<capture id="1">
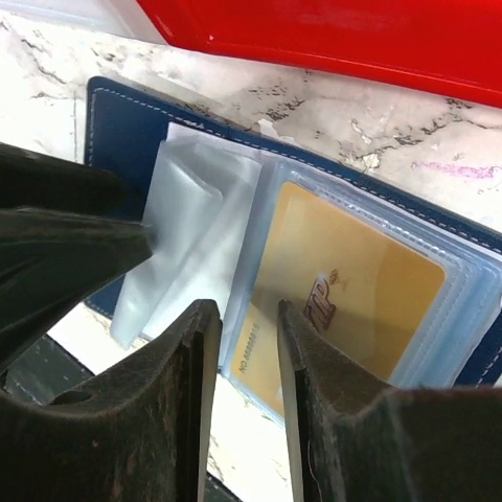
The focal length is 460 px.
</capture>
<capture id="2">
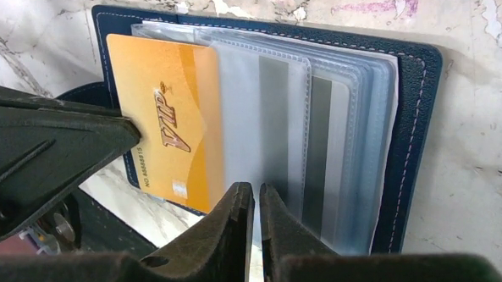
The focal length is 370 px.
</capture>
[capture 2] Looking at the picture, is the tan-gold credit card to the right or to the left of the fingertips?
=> left
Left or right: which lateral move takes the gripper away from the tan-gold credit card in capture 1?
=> left
